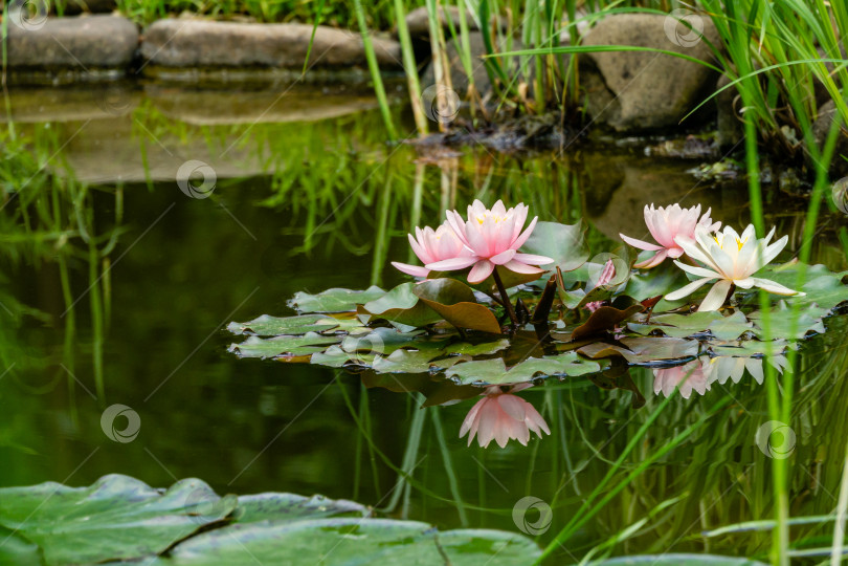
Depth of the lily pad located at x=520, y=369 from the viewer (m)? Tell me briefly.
Estimated at 1.29 m.

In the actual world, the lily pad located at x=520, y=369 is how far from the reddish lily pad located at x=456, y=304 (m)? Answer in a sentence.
That's roughly 0.09 m.

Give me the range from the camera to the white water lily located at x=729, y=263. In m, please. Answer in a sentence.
I'd estimate 1.37 m.

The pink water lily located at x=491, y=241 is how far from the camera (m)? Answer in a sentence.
That's 1.35 m.

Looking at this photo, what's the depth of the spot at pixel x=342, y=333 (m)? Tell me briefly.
Around 1.42 m.

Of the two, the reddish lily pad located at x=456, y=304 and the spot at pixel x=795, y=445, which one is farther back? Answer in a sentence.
The reddish lily pad located at x=456, y=304 is more distant.

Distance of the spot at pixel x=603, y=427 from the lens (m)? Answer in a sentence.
The camera is 1.22 m from the spot at pixel x=603, y=427.

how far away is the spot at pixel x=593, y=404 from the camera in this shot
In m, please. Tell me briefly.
Somewhere near 1.27 m.

